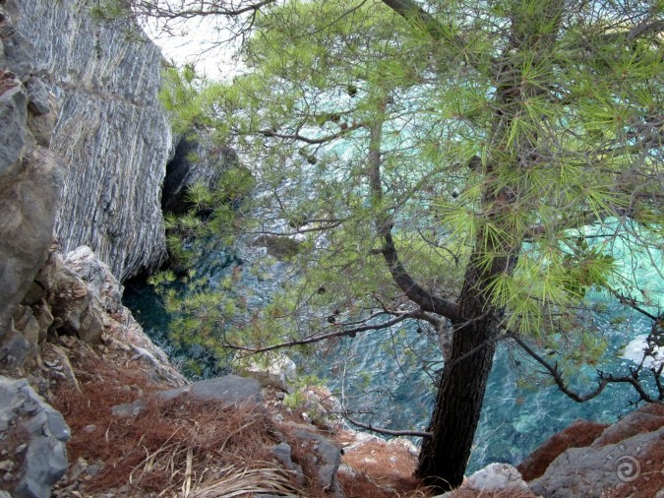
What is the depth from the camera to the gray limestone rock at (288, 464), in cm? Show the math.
Edge pixels: (272, 446), (305, 482)
True size across the line of sight ~ 18.1 cm
Size in the image = sqrt((305 - 272)**2 + (482 - 446)**2) = 49 px
Focal length ~ 560 px
Depth = focal length * true size / size in the image = 560 * 18.1 / 49 = 206.9 cm
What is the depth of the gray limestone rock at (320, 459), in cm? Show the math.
Edge pixels: (296, 429), (343, 497)
True size across the line of sight ~ 33.5 cm
Size in the image = sqrt((343 - 296)**2 + (497 - 429)**2) = 83 px
Depth = focal length * true size / size in the image = 560 * 33.5 / 83 = 226.0 cm
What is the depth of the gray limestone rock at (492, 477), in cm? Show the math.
Edge pixels: (462, 485), (527, 484)
True size across the line of sight ~ 26.9 cm
Size in the image = sqrt((527 - 462)**2 + (485 - 484)**2) = 65 px
Depth = focal length * true size / size in the image = 560 * 26.9 / 65 = 231.8 cm
